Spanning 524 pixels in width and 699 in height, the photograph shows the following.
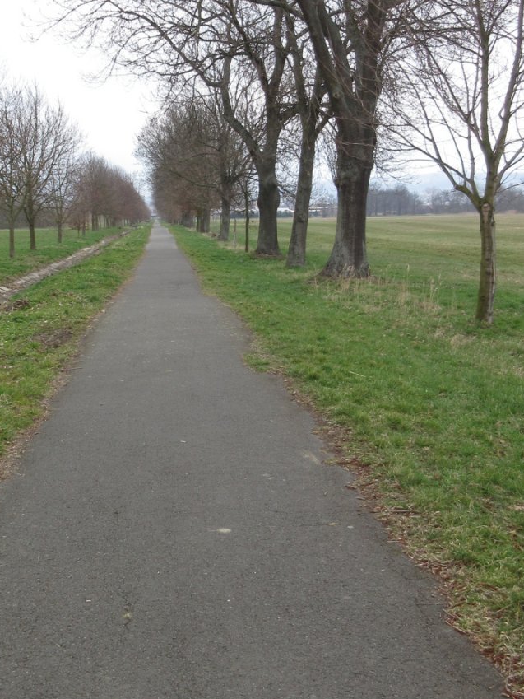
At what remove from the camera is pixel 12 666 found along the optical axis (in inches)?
118

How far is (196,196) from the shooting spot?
46273 mm

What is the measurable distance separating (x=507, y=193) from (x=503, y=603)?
913 centimetres

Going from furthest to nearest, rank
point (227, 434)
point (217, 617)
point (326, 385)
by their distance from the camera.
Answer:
point (326, 385), point (227, 434), point (217, 617)

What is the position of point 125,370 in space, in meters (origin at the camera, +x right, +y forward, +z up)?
(-1.88, 8.67, -0.26)

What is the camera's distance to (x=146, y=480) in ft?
16.9

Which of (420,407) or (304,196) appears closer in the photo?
(420,407)

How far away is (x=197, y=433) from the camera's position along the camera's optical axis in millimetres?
6238

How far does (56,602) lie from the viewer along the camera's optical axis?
11.5 ft

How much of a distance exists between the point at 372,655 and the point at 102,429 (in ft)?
12.4

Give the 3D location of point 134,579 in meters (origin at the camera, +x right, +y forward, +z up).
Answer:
(-0.74, 3.75, -1.30)

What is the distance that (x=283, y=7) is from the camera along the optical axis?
14867 millimetres

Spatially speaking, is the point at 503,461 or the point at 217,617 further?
the point at 503,461

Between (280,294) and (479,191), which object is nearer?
(479,191)

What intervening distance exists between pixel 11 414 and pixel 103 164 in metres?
63.6

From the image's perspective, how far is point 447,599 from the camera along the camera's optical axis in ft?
12.3

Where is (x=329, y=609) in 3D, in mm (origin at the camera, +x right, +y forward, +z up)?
(330, 3571, -1339)

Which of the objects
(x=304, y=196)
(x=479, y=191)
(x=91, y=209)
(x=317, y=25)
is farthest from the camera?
(x=91, y=209)

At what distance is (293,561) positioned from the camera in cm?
403

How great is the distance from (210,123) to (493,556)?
2906 centimetres

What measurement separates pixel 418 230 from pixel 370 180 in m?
49.9

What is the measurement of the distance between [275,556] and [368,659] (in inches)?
38.4

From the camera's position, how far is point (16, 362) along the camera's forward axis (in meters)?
8.74
